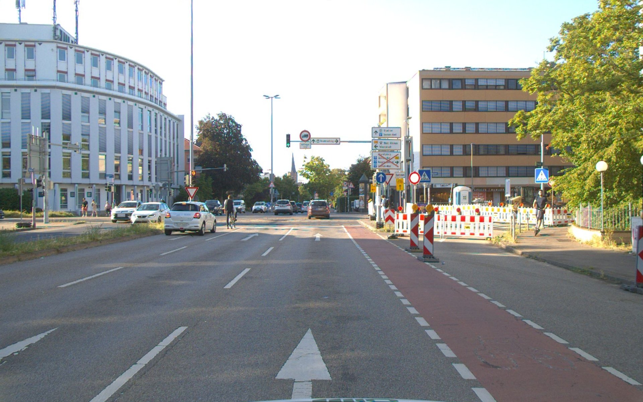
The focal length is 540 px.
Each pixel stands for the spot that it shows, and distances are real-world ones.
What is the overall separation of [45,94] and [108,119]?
8.49 m

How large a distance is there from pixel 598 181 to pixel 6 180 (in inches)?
2767

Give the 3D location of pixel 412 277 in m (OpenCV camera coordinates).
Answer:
(1.79, 1.58, 11.21)

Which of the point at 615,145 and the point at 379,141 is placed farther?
the point at 379,141

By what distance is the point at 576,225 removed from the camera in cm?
2158

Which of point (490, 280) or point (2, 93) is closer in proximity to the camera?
point (490, 280)

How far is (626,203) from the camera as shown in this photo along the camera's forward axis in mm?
19399

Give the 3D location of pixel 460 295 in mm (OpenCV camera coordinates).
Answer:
(2262, 1581, 9132)

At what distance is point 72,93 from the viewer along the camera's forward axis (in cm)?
7088

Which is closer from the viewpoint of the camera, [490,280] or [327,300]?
[327,300]

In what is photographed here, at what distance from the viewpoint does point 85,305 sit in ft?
26.5

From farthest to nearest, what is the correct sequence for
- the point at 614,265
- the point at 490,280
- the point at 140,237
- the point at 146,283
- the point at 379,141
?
the point at 379,141
the point at 140,237
the point at 614,265
the point at 490,280
the point at 146,283

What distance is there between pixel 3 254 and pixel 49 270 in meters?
2.27

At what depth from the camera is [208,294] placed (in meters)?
9.01

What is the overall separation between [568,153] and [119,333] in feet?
63.3

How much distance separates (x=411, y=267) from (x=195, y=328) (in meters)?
7.35

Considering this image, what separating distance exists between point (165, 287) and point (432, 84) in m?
67.5

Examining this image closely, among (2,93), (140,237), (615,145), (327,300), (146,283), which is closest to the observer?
(327,300)

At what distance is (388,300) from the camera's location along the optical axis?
8.56 m

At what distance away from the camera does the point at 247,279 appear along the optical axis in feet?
35.2

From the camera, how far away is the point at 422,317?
742 cm

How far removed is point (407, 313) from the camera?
24.9 feet

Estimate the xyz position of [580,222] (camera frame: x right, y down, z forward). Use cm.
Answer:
(1008, 92, 2151)
